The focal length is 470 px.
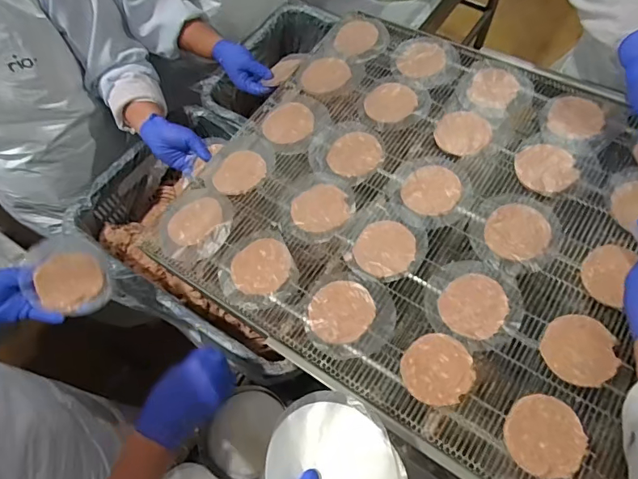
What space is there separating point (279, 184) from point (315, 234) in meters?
0.109

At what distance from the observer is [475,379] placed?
22.00 inches

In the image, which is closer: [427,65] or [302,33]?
[427,65]

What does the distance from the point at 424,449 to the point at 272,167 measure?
18.04 inches

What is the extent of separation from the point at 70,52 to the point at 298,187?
1.623 ft

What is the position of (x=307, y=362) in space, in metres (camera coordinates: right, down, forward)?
(-0.014, 0.157, 0.601)

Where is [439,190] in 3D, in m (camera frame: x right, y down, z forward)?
(0.180, -0.073, 0.690)

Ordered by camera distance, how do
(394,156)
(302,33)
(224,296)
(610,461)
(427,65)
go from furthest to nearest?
(302,33)
(427,65)
(394,156)
(224,296)
(610,461)

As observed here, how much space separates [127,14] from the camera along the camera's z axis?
875 mm

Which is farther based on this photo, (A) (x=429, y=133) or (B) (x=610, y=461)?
(A) (x=429, y=133)

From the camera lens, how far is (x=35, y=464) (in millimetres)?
560

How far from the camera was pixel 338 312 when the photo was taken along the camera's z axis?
62.0cm

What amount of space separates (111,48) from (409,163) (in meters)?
0.583

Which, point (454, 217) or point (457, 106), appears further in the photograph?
point (457, 106)

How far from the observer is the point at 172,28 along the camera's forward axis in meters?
0.900

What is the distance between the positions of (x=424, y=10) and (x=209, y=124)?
25.11 inches

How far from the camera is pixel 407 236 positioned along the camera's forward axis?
2.158 feet

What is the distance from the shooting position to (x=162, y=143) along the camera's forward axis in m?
0.850

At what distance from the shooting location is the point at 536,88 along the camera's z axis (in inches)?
29.79

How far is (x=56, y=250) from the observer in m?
0.693

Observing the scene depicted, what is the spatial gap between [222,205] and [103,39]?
0.407m

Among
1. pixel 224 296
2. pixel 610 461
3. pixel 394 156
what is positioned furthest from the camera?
pixel 394 156

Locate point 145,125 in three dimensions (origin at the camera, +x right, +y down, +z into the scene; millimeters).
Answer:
(-310, -205, 846)
